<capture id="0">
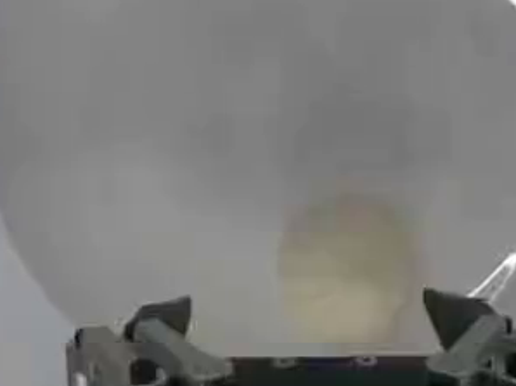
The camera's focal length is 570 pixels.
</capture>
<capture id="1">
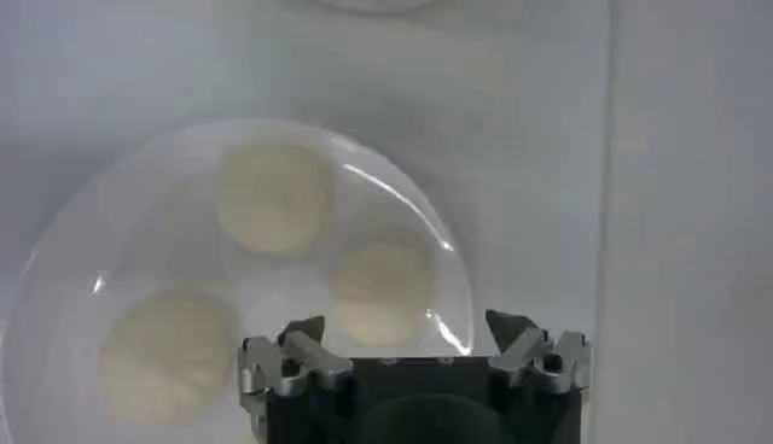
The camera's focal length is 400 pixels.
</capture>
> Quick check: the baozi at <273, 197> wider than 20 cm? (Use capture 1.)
no
